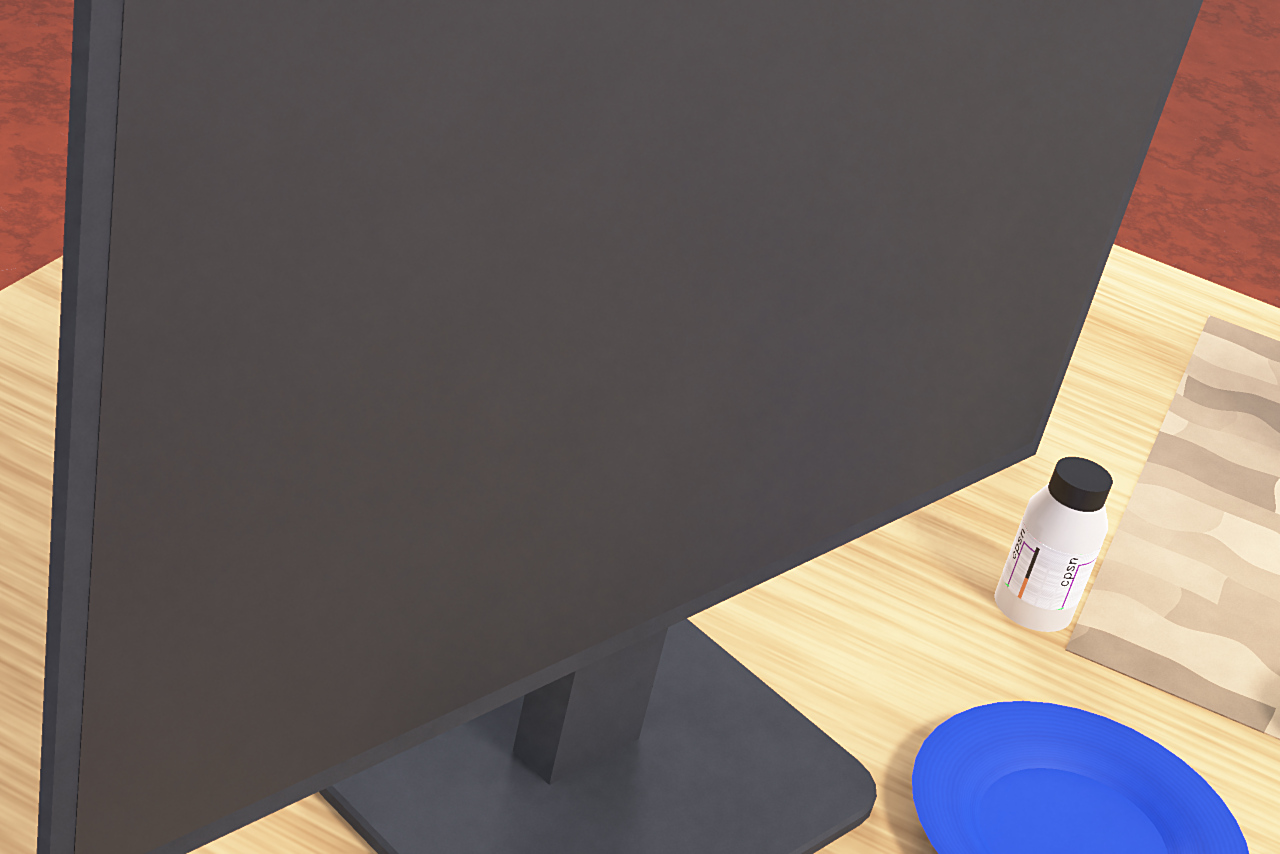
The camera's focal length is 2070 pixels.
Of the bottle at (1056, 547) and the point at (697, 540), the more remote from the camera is the bottle at (1056, 547).
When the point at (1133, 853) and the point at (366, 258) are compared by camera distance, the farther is the point at (1133, 853).
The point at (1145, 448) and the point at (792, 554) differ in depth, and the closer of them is the point at (792, 554).
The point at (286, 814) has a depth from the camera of 35 inches.
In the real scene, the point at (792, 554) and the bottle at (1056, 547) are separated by 8 inches, point to point.
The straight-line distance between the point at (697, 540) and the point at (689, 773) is 5 inches.
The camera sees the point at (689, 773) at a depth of 37 inches.
